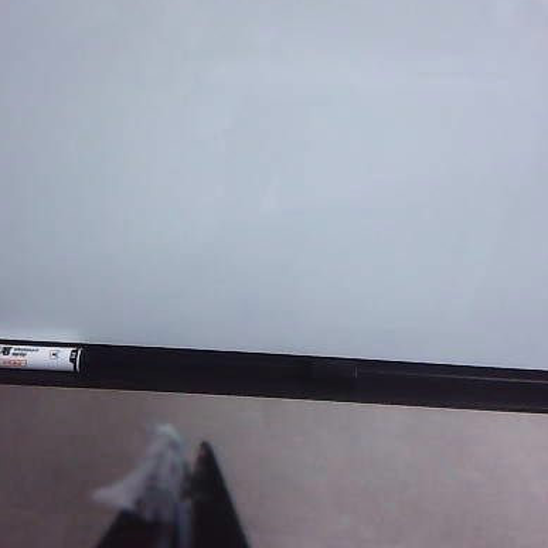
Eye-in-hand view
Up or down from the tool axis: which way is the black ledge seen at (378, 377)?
Down
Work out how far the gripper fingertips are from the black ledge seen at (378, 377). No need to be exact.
Around 384 mm
